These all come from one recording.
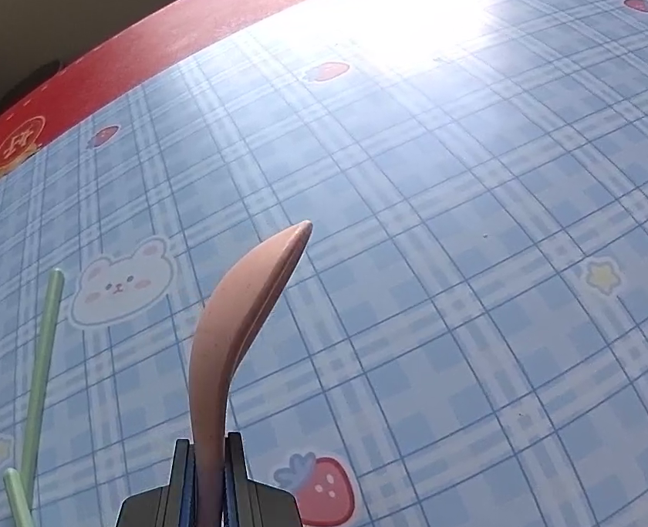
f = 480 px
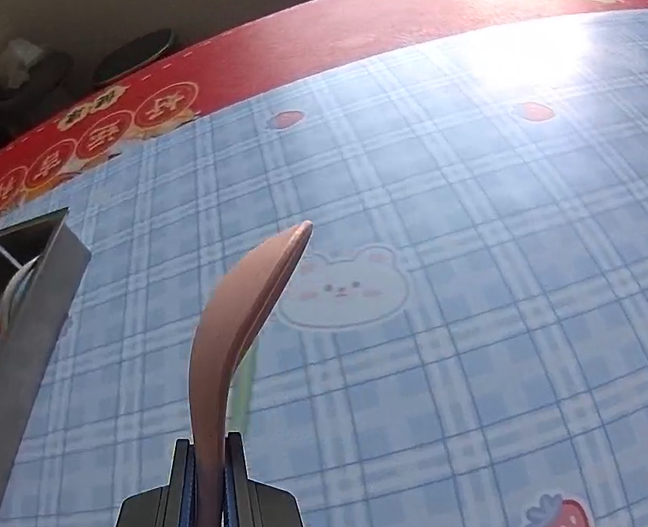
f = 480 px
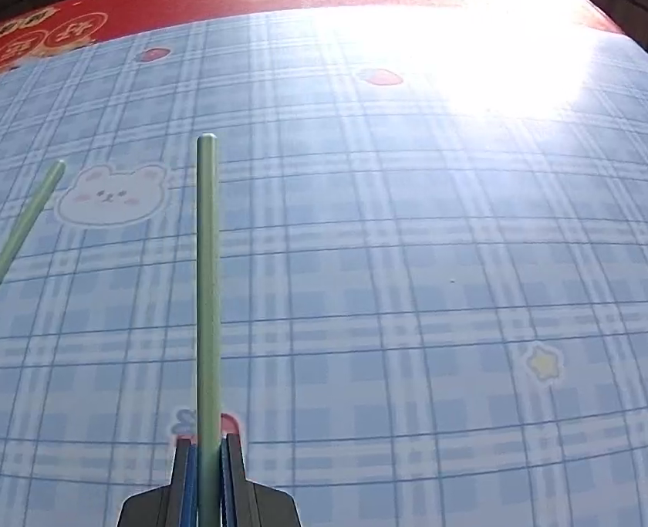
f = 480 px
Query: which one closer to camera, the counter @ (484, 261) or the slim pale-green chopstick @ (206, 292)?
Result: The slim pale-green chopstick.
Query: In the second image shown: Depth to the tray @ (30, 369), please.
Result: Approximately 23.8 centimeters.
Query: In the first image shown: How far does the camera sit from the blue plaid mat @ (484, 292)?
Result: Approximately 17.5 centimeters.
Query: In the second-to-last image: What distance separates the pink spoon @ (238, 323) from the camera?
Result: Approximately 10.5 centimeters.
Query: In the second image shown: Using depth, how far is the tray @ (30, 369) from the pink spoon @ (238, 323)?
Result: Approximately 20.9 centimeters.
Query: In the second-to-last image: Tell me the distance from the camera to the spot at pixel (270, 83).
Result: Approximately 39.9 centimeters.
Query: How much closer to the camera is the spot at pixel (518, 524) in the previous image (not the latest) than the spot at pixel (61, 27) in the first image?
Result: 85.4 centimeters.
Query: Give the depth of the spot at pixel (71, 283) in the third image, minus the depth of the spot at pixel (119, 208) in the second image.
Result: -13.9 centimeters.
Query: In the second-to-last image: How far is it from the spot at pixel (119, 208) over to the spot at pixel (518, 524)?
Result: Approximately 33.0 centimeters.
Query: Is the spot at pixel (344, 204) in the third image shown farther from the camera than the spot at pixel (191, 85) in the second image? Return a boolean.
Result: False
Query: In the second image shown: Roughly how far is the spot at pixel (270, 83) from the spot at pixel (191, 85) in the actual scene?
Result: Approximately 10.1 centimeters.
